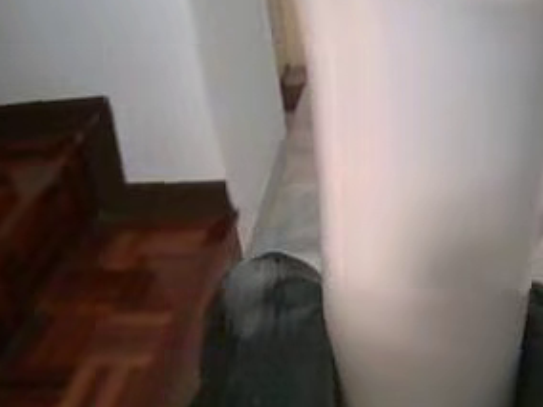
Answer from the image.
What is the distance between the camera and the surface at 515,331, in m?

It's roughly 0.074 m from the lens.

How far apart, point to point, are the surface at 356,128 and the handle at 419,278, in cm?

I get 1.4 cm.

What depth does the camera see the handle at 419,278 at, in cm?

Roughly 6.7 cm.

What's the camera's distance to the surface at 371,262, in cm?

Somewhere near 6.8 cm.

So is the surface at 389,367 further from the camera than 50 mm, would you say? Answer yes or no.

yes

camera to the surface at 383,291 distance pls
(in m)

Depth: 0.069 m.

